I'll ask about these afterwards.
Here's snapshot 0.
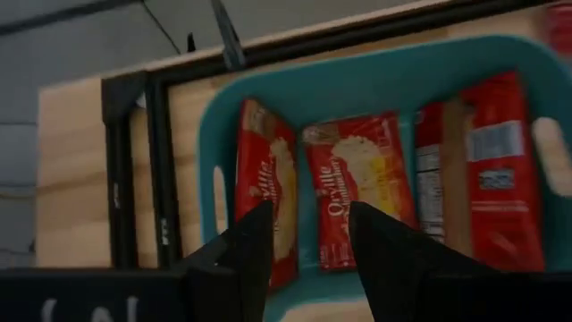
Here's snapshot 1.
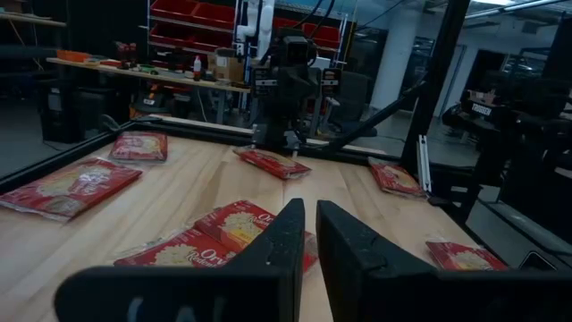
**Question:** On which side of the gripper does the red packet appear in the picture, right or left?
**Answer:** Left.

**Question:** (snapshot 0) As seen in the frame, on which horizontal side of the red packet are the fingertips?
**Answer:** Left.

